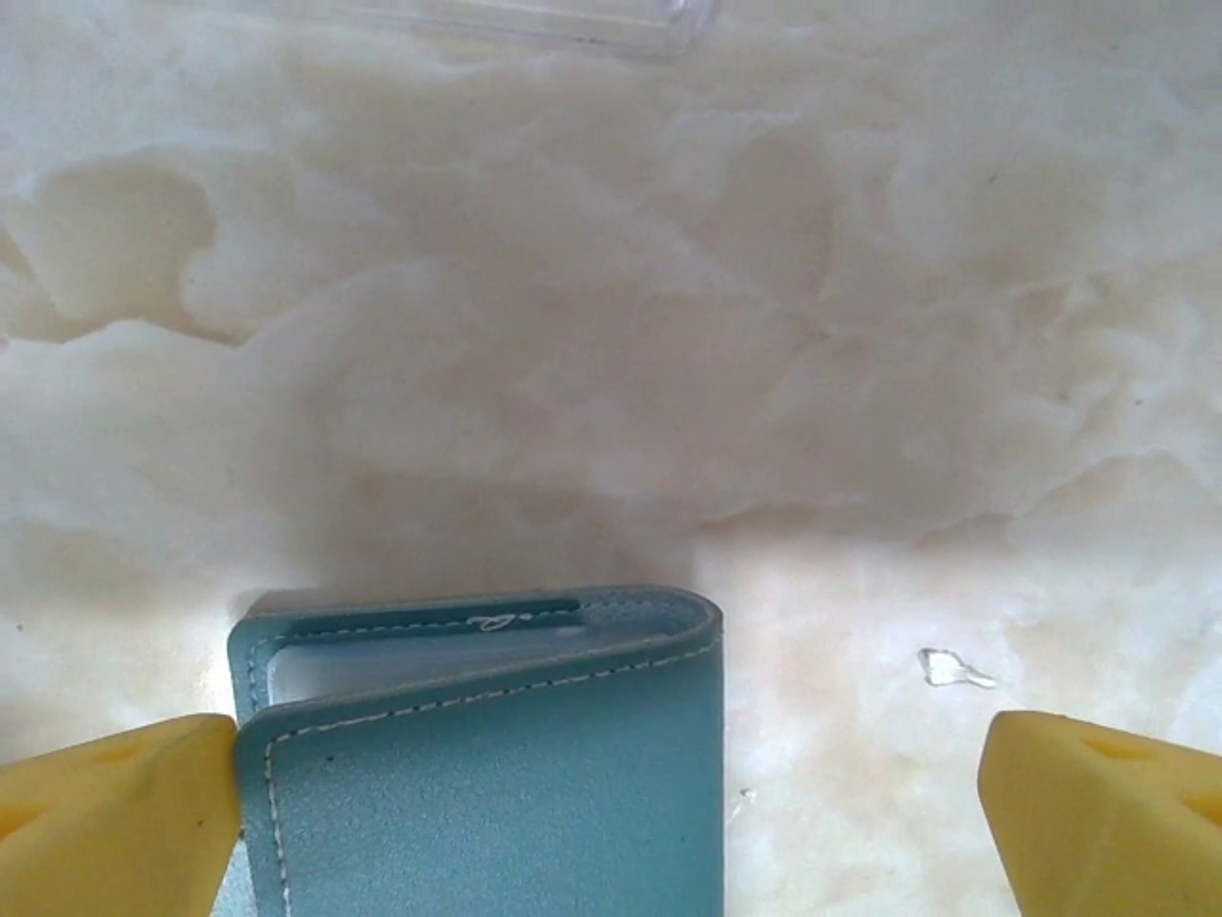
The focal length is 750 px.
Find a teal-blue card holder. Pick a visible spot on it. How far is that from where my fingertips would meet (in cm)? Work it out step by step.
Where the fingertips would meet: pixel (616, 750), depth ≈ 9.3 cm
Teal-blue card holder: pixel (506, 755), depth ≈ 10.1 cm
Forward = object depth − fingertip depth = 10.1 − 9.3 = 0.8 cm
Right of the fingertips ≈ -1.5 cm
Down from the fingertips ≈ 0.3 cm
Straight-line distance = √(forward² + right² + down²) = √(0.8² + (-1.5)² + 0.3²) = 1.7 cm
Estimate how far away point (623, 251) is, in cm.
12.0
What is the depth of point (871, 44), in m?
0.117
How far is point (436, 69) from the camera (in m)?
0.112
